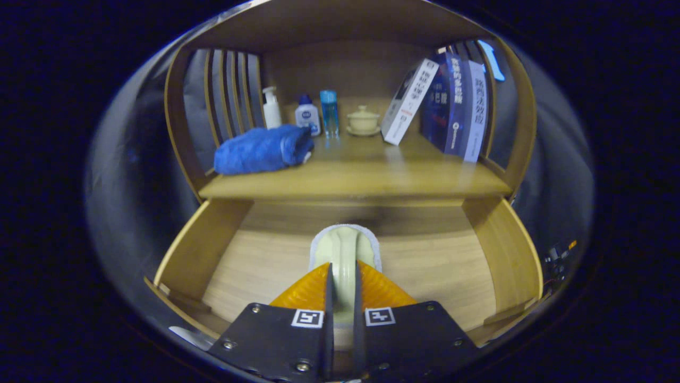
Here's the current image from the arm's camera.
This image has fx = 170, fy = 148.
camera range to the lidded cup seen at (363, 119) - 36.9 cm
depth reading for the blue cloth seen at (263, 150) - 24.5 cm
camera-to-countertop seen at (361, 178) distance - 24.4 cm
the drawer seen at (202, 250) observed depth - 21.3 cm
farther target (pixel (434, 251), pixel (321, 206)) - pixel (321, 206)
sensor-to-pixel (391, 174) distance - 24.9 cm
